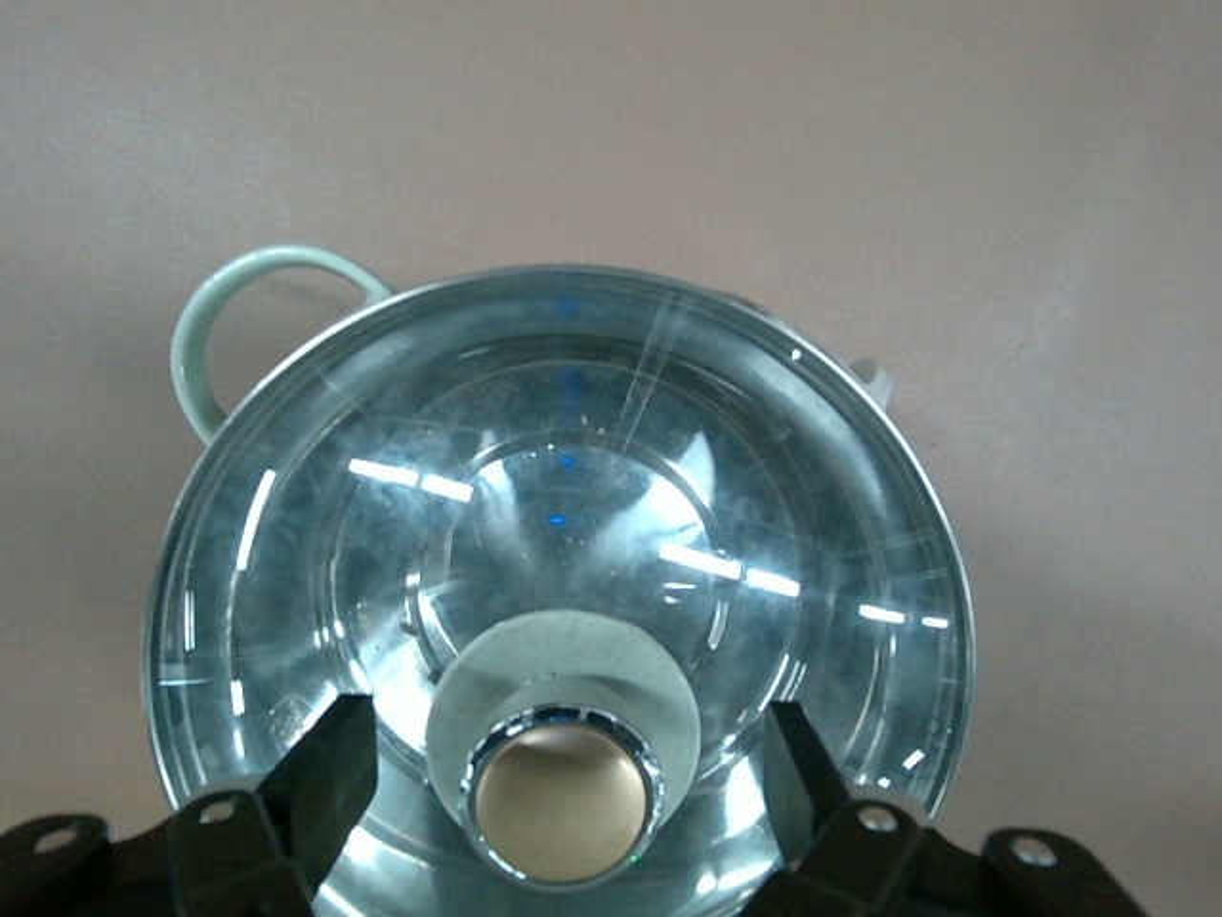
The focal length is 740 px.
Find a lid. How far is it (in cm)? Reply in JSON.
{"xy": [506, 444], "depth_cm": 28.6}
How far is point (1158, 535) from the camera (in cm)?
35.9
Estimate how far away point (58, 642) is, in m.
0.343
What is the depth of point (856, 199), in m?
0.332
